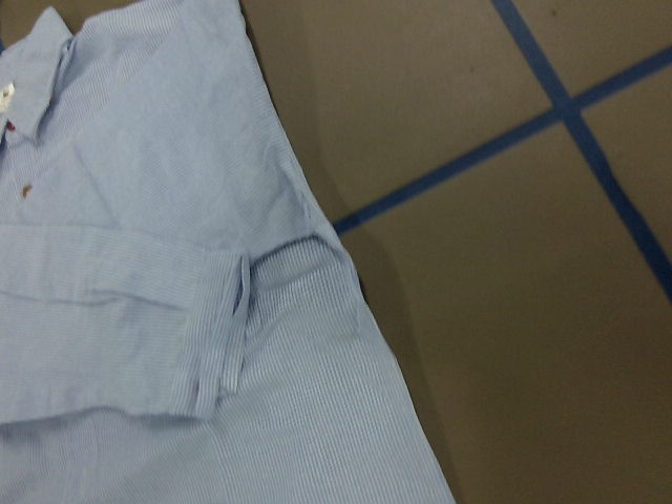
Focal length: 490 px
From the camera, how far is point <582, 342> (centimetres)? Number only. 26.2
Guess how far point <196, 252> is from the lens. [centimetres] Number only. 35.0
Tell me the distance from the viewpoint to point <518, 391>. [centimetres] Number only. 27.1
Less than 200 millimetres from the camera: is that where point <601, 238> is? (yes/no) no
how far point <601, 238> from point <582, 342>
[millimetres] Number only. 57
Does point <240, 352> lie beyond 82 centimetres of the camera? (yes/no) no
